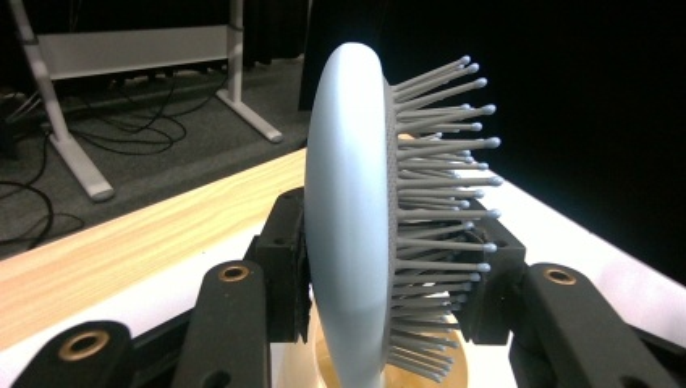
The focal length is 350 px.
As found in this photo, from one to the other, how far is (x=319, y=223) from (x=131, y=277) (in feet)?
0.96

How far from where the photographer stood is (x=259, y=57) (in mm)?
2076

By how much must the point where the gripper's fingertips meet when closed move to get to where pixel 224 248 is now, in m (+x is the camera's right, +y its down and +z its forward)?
(-0.117, 0.041, 0.203)

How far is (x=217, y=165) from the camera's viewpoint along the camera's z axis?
140.4 cm

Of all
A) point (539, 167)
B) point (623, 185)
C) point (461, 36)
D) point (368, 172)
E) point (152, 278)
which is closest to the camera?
point (368, 172)

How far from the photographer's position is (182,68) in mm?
1833

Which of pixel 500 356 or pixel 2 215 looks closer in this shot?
pixel 500 356

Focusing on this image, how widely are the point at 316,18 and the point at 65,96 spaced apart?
1121 mm

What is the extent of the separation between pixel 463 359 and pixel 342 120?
0.519ft

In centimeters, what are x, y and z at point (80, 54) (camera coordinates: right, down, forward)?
(-90.7, -48.4, 120.1)

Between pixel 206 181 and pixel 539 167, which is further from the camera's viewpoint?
pixel 206 181

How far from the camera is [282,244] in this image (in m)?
0.08

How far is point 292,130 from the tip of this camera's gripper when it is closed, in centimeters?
165.0

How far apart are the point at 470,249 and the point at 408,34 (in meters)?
1.21

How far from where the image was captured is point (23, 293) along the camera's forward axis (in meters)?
0.27

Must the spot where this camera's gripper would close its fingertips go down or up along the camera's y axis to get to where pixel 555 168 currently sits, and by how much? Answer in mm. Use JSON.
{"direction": "up", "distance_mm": 69}

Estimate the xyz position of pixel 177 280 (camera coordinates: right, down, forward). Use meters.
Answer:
(-0.134, 0.070, 0.282)

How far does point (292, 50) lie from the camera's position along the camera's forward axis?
2.23 meters

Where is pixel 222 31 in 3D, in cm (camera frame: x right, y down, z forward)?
(-52.1, -70.4, 150.9)

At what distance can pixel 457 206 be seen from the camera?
0.09 meters

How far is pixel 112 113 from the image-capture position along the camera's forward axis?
1.49 meters

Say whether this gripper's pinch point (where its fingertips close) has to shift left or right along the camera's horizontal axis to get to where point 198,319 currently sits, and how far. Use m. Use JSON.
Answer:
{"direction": "left", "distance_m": 0.034}

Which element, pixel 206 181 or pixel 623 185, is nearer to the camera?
pixel 623 185

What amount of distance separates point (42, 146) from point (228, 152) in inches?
25.67

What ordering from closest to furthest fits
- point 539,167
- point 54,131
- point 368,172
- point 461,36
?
point 368,172 → point 539,167 → point 461,36 → point 54,131

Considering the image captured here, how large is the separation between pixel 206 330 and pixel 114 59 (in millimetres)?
1567

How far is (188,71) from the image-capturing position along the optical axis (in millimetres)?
1899
